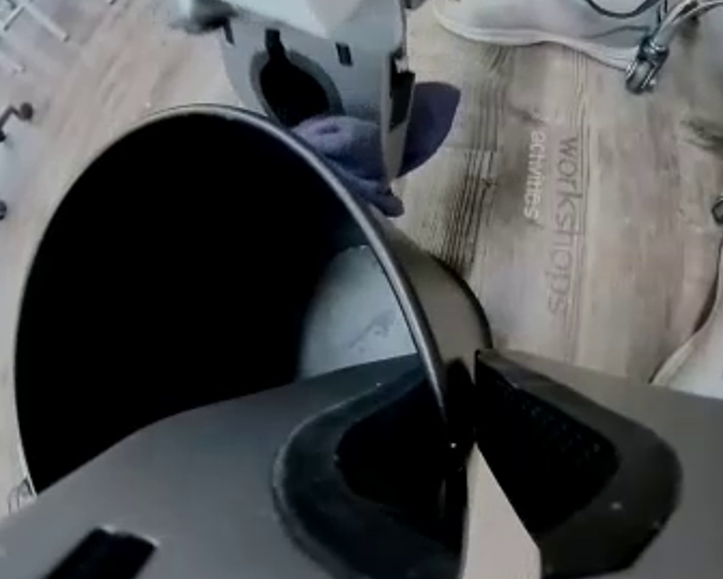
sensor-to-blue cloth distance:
0.18 meters
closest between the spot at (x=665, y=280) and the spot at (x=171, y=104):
The spot at (x=665, y=280)
